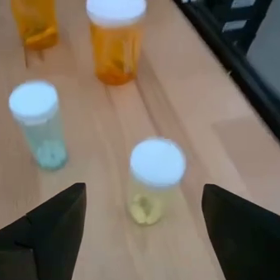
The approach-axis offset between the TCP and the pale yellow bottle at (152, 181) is 0.014 m.
